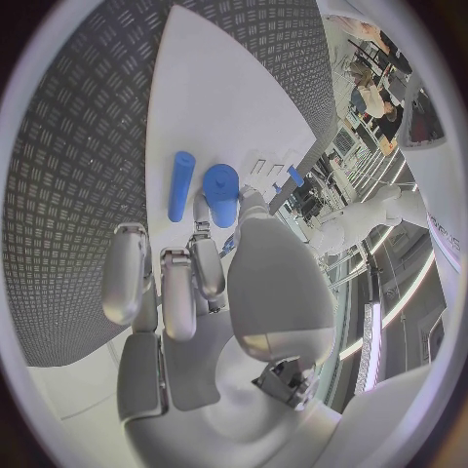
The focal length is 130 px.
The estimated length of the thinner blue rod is 1.9 in.
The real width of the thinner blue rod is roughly 0.5 in.
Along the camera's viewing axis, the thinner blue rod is 3.4 in out.
